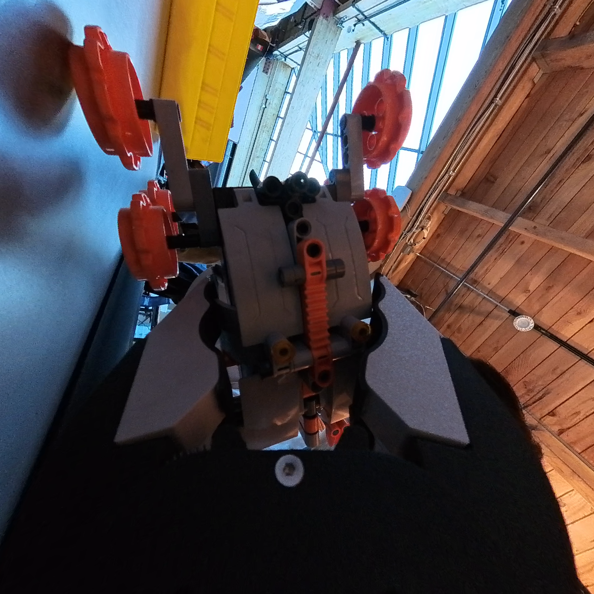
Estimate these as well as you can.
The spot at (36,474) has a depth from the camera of 0.108 m.
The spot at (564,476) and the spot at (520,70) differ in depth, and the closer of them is the spot at (564,476).
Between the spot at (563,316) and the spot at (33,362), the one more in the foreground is the spot at (33,362).
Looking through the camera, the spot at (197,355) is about 0.081 m away.
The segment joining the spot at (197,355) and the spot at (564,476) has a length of 2.875 m.
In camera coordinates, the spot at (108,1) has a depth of 0.105 m.
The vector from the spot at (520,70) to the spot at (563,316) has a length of 2.105 m.
